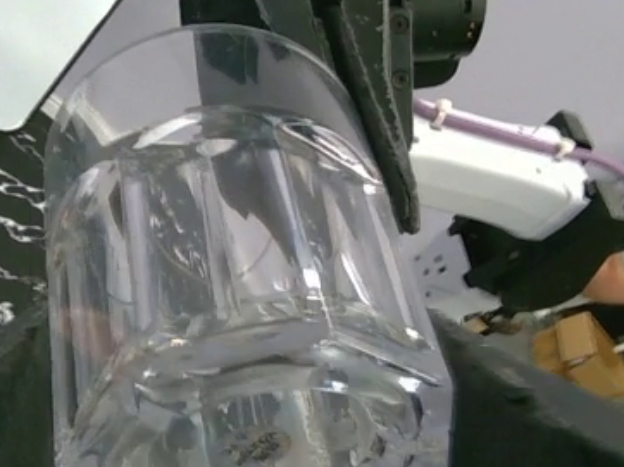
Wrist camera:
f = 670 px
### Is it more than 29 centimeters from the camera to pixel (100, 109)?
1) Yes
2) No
2

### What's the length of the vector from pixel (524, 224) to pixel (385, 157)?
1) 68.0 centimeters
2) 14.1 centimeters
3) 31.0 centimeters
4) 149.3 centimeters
3

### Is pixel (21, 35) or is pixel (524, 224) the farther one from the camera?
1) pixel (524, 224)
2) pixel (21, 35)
2

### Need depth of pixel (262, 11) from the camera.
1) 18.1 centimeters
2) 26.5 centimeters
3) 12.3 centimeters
1

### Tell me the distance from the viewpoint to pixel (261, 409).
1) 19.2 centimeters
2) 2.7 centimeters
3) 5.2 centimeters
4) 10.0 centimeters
4

